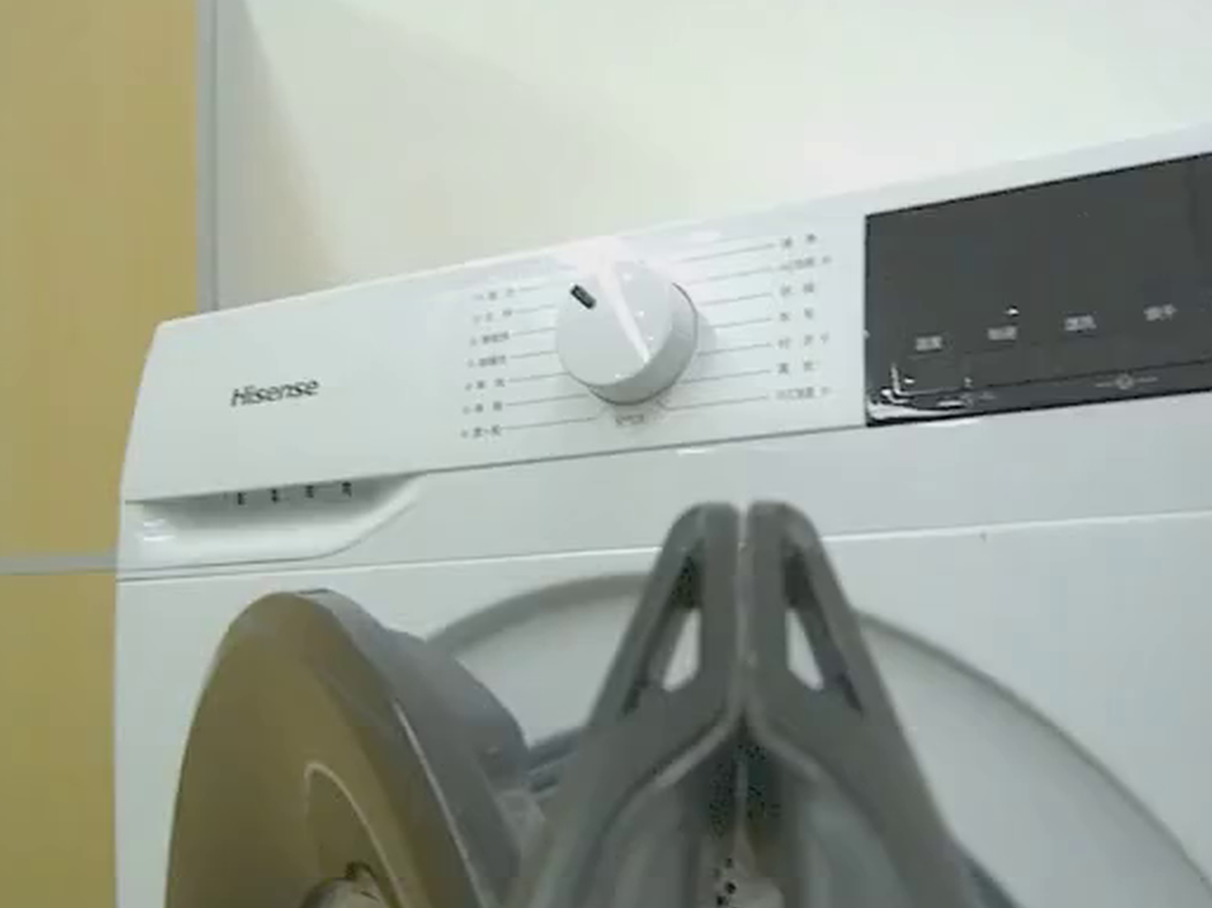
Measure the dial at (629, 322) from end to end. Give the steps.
True size ≈ 5.3 cm
Endpoints: (595, 392), (655, 271)
Size in pixels = √((655 - 595)² + (392 - 271)²) = 135 px
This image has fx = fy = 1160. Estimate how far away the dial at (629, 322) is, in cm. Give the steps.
Depth = focal length × true size / size in pixels = 1160 × 5.3 / 135 = 45.5 cm
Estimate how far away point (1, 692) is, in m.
1.02
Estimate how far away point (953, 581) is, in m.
0.40
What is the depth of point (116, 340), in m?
1.12
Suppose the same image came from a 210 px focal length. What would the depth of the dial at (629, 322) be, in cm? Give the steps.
Depth = focal length × true size / size in pixels = 210 × 5.3 / 135 = 8.2 cm
